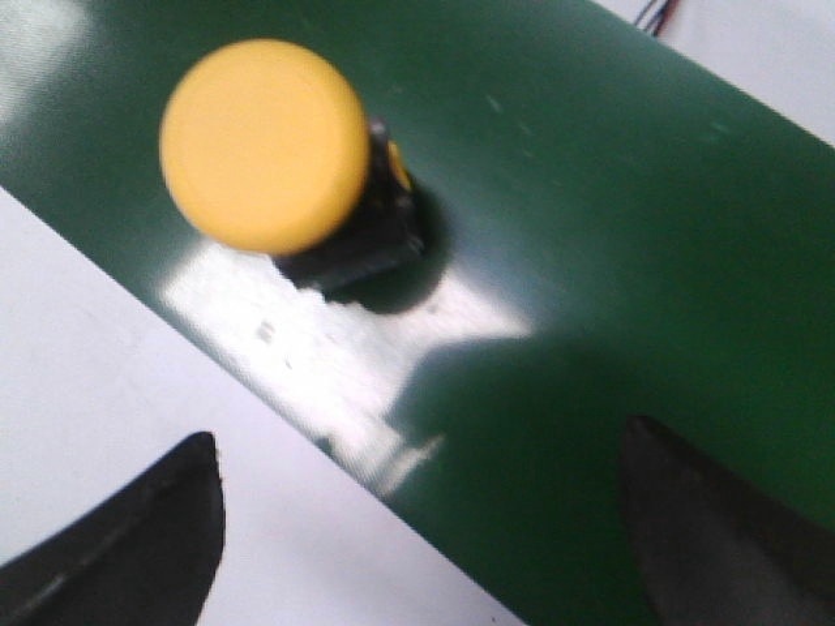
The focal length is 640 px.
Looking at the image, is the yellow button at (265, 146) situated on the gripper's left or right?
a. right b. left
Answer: b.
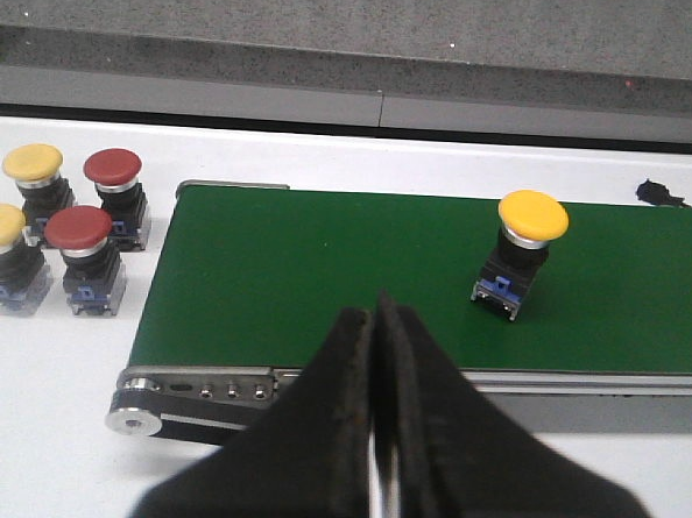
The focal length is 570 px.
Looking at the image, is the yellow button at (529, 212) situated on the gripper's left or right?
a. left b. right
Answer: b.
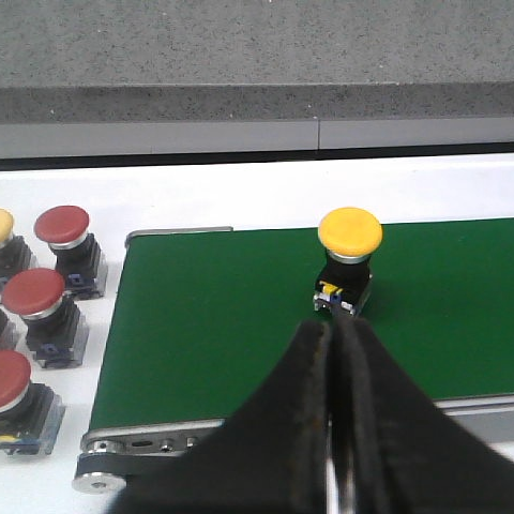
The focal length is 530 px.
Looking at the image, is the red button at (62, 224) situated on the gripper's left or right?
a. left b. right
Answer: a.
